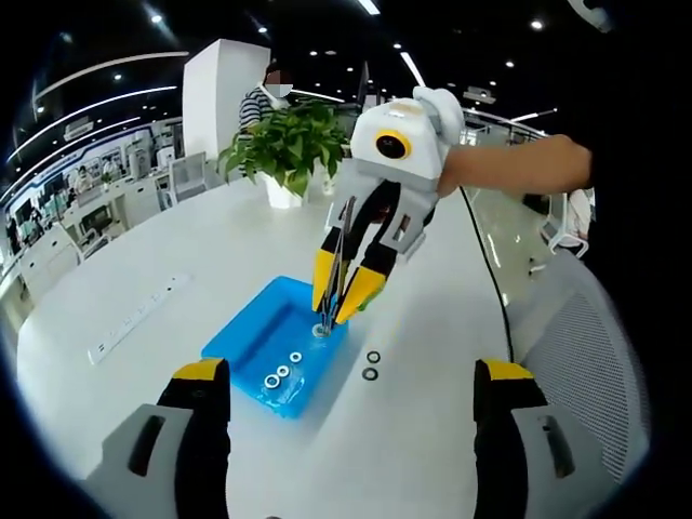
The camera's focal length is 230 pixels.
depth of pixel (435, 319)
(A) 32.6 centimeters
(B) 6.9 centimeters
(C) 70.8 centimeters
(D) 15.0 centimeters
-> (A)
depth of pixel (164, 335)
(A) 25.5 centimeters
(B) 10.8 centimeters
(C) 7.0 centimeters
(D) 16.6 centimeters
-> (A)
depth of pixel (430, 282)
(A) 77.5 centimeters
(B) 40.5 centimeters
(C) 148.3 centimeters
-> (B)
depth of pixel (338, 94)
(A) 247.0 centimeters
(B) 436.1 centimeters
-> (B)
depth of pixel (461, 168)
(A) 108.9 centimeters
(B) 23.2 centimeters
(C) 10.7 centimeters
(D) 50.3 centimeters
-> (B)
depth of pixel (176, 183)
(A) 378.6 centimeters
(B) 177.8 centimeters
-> (B)
